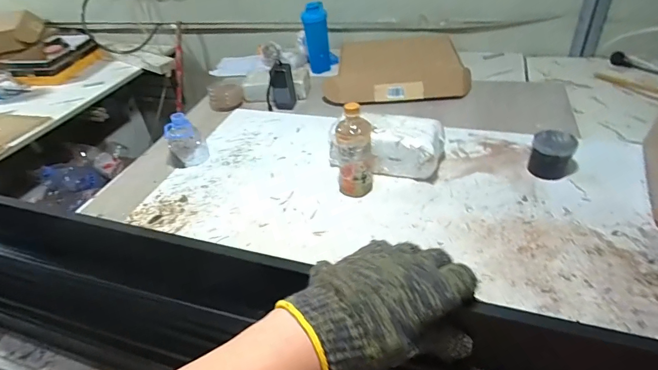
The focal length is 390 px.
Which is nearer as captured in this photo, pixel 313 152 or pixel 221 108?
pixel 313 152

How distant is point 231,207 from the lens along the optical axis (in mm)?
879

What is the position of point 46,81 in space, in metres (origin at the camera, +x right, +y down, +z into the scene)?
(-1.212, -0.444, 1.691)

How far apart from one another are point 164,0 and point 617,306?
1.92 meters

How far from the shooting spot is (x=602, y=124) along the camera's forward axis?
0.97 m

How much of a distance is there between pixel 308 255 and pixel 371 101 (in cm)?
62.9

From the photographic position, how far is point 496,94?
1088mm

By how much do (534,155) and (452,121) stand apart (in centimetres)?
38.3

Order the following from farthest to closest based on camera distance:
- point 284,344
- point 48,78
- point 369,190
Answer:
point 48,78, point 369,190, point 284,344

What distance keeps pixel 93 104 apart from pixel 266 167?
1018 millimetres

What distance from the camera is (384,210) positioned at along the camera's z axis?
0.82 m

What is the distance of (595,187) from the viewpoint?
82.4 centimetres

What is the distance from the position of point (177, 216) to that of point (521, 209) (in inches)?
28.75

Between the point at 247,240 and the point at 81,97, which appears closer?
the point at 247,240

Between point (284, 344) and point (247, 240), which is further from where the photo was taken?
point (247, 240)

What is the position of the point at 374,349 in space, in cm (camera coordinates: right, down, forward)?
(2.9, 10.5, 25.2)

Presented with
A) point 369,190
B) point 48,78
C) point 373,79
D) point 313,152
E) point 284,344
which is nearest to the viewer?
point 284,344

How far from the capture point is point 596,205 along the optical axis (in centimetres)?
76.4

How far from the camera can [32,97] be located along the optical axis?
1.59 metres

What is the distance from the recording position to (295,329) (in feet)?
0.80

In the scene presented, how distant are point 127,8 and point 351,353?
6.642 feet

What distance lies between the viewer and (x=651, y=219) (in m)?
0.71

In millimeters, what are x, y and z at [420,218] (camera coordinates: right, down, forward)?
(184, 67, 794)
